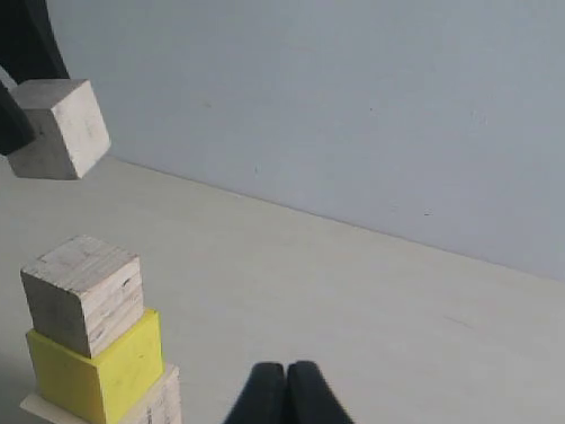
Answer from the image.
### Distance of the yellow cube at (98,388) from the lens, in centimetres? Number only.
35

### Where along the depth axis is the small wood cube at (83,288), counting from the camera, in centimetres? Number only.
32

### Not the pixel distance, the real one: how far is the small wood cube at (83,288) from the yellow cube at (98,388), in centimetres? Number only.
7

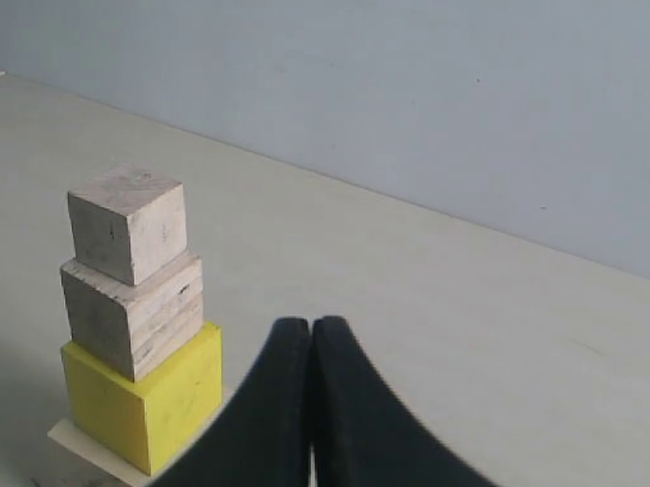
### Distance of the yellow cube at (146,418) from the lens, in centimetres? Number only.
32

### Where along the depth axis is the small wood cube at (127,214), counting from the camera, in centimetres? Number only.
28

### Not the pixel distance, the real one: how far is the small wood cube at (127,214) from the yellow cube at (146,418), in centimetres? Number only.
11

